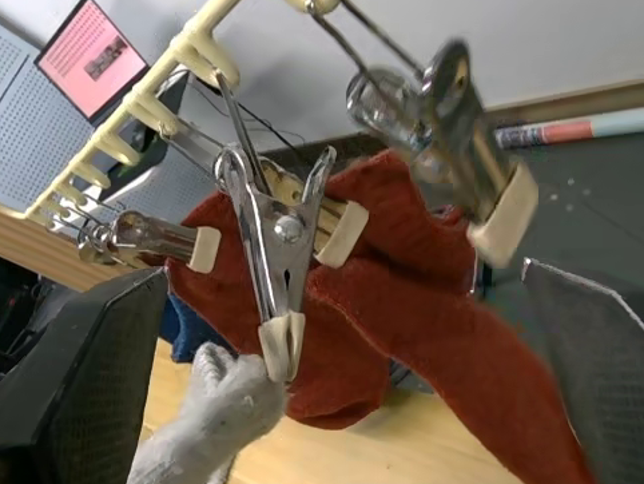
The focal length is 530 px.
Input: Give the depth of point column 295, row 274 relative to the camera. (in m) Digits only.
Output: 0.160
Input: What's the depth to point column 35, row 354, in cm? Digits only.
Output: 6.8
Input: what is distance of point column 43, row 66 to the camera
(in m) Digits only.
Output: 1.285
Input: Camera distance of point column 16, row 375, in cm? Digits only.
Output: 6.6
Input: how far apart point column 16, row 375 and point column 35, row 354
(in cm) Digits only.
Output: 0.3
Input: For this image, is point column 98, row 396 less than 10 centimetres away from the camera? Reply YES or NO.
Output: YES
